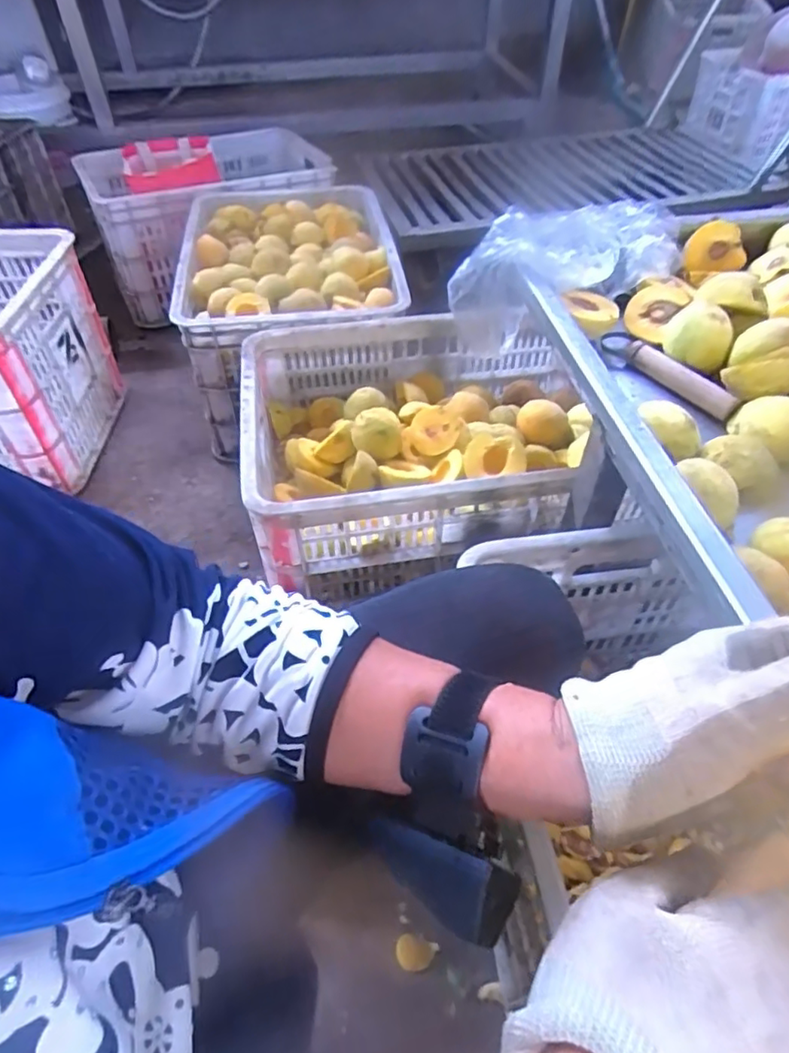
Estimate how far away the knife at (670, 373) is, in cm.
55.1
